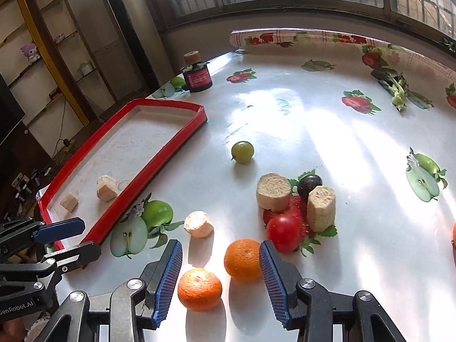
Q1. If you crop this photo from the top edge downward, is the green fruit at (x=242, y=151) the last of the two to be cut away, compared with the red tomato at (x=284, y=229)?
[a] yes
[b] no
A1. b

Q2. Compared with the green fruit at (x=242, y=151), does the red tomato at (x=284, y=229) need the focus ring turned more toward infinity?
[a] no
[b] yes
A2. a

